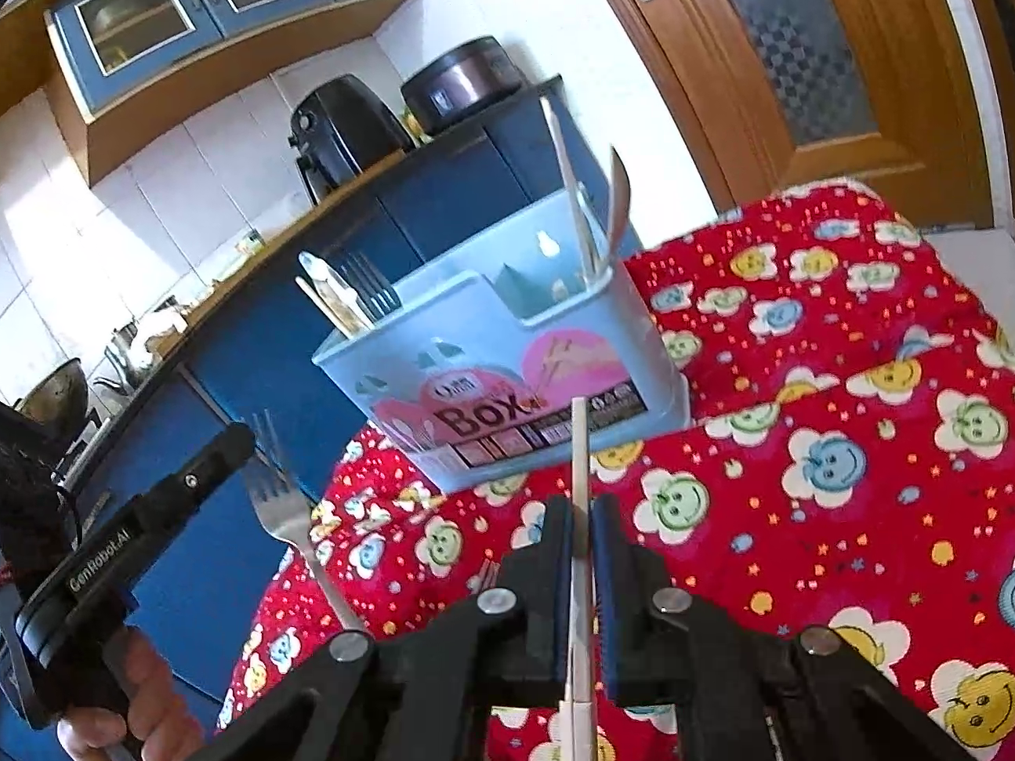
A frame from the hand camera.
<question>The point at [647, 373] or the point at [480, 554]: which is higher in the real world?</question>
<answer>the point at [647, 373]</answer>
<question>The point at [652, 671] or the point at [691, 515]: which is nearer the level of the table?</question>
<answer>the point at [691, 515]</answer>
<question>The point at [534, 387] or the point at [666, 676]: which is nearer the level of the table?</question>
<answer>the point at [534, 387]</answer>
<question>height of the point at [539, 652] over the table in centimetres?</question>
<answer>approximately 11.0 centimetres</answer>
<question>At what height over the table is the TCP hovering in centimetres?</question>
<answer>approximately 8.3 centimetres</answer>
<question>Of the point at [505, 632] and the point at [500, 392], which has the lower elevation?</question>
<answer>the point at [500, 392]</answer>
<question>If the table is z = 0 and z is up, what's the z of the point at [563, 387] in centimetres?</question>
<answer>approximately 5.5 centimetres</answer>
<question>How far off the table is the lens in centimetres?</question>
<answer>approximately 17.2 centimetres</answer>
